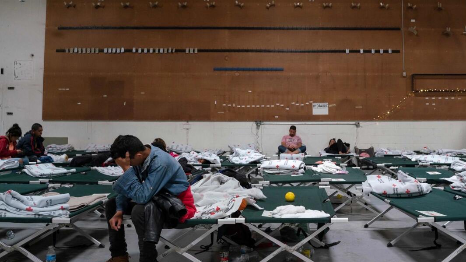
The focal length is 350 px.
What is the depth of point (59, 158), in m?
5.635
